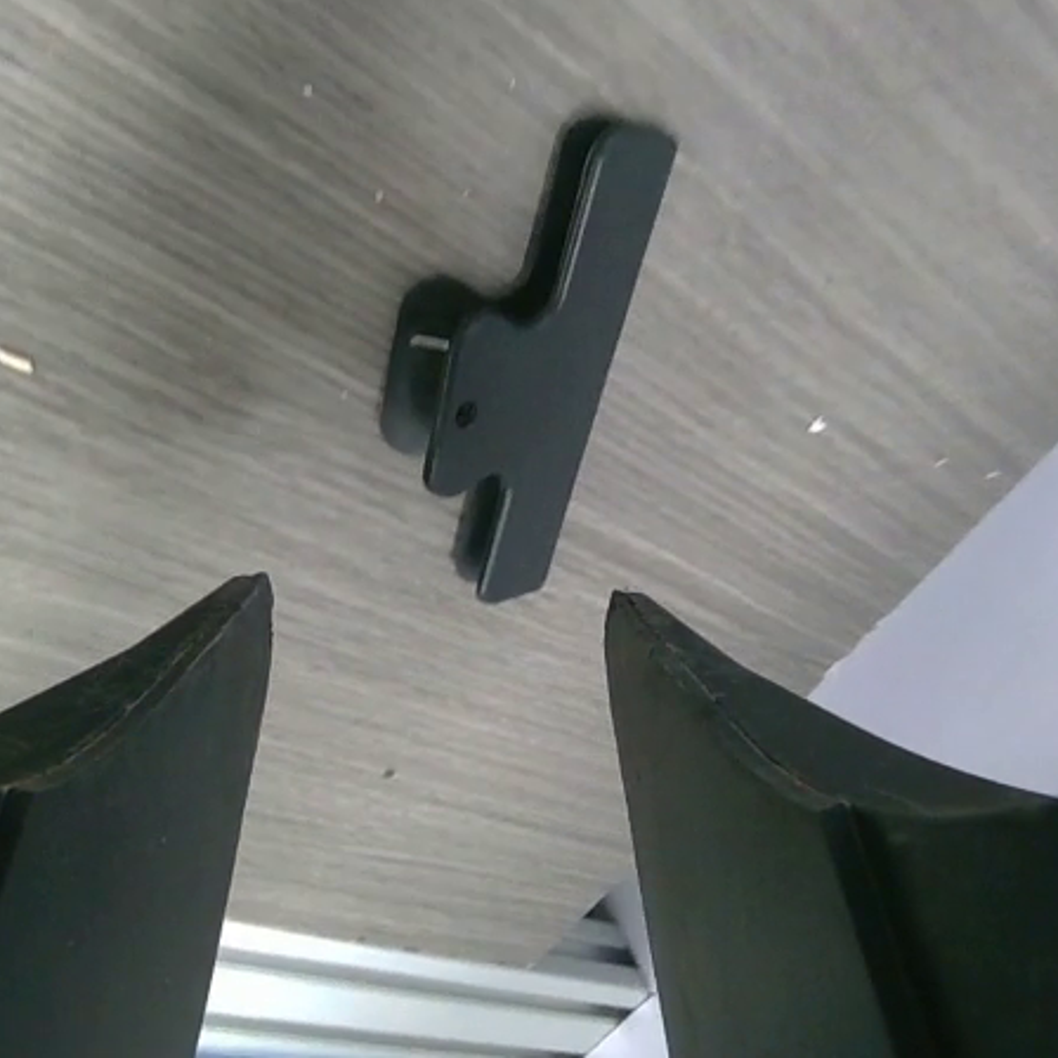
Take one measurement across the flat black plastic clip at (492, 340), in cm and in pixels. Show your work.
Physical size: about 4.2 cm
Edges: (401, 312), (606, 375)
Apparent size = sqrt((606 - 401)^2 + (375 - 312)^2) = 214 px
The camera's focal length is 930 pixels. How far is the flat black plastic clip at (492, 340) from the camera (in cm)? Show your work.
Distance = focal length * physical size / apparent size = 930 * 4.2 / 214 = 18.3 cm
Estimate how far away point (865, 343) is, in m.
0.208
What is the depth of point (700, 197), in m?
0.178
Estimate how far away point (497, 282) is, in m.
0.176
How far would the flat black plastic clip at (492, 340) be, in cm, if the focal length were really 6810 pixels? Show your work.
Distance = focal length * physical size / apparent size = 6810 * 4.2 / 214 = 133.7 cm
